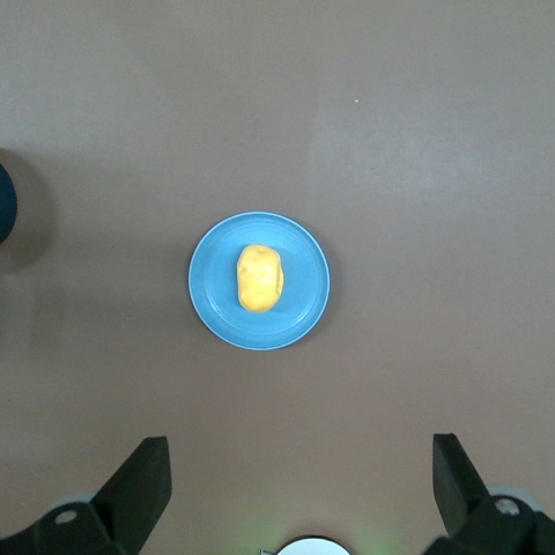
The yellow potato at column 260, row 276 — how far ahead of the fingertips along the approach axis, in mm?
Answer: about 440 mm
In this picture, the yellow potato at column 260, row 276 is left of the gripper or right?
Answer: left
